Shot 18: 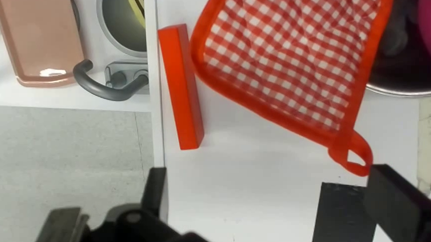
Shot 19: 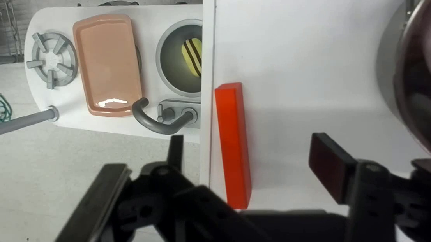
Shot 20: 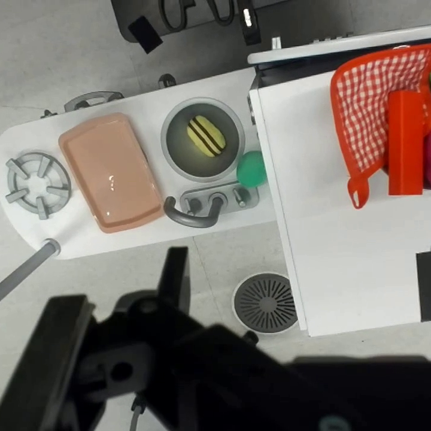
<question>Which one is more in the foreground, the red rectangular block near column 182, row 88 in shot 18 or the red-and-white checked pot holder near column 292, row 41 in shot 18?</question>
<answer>the red-and-white checked pot holder</answer>
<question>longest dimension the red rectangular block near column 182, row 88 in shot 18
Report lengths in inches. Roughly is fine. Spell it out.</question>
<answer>four inches</answer>
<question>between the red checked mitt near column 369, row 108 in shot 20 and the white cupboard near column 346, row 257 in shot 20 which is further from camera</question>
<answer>the white cupboard</answer>
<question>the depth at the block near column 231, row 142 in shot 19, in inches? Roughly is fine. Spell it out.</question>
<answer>eight inches</answer>
